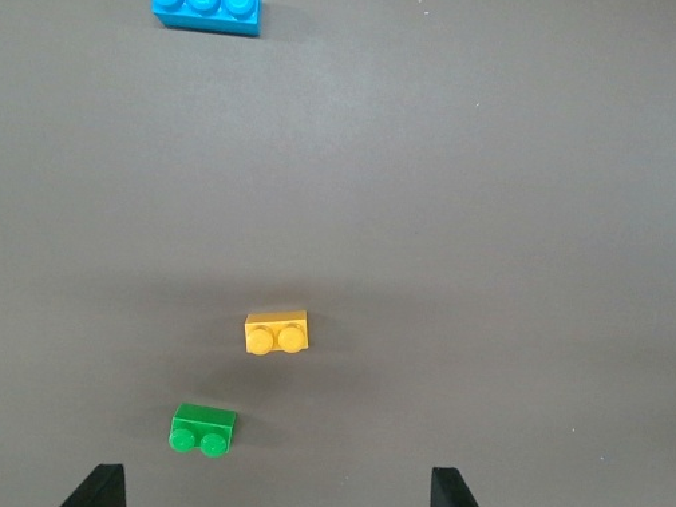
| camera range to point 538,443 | 60 centimeters |
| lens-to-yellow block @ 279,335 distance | 50 centimeters |
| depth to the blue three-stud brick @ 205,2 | 45 centimeters |
